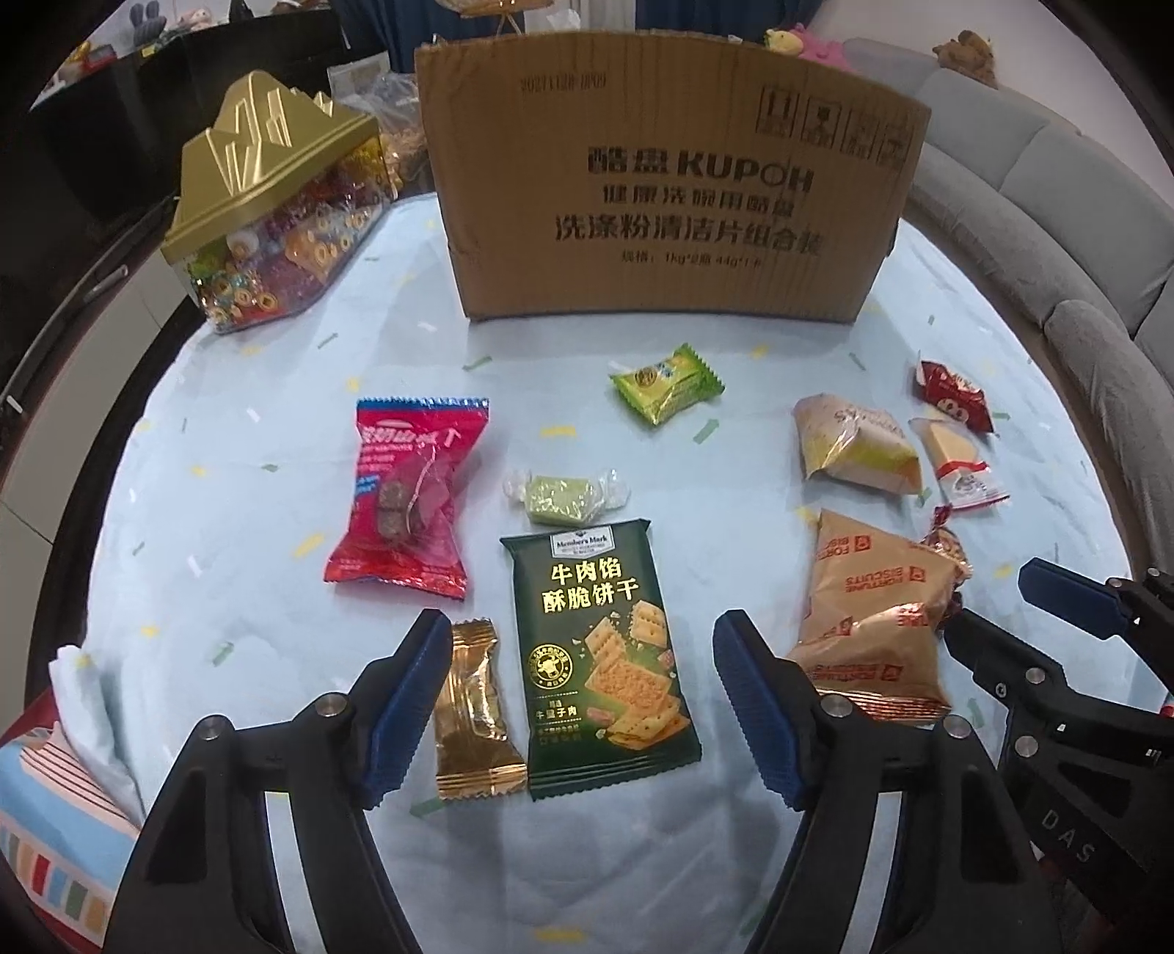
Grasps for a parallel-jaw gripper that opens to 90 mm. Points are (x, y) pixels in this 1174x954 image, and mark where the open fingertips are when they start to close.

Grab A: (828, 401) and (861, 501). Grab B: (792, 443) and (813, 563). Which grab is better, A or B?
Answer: A

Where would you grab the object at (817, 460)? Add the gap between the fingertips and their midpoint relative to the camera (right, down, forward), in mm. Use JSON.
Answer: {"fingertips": [[776, 391], [928, 516]], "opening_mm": 89, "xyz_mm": [118, -21, 169]}

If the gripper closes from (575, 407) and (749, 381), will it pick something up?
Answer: Yes

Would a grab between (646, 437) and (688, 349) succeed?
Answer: No

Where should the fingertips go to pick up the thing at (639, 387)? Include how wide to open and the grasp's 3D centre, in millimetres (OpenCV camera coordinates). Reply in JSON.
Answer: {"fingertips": [[567, 401], [751, 376]], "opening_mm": 87, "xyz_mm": [37, -50, 193]}

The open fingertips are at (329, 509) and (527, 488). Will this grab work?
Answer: Yes

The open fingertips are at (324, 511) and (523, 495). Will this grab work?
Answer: Yes

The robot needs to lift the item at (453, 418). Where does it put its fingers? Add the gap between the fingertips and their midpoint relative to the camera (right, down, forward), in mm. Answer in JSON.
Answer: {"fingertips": [[349, 499], [484, 506]], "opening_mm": 58, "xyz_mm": [-64, 1, 163]}

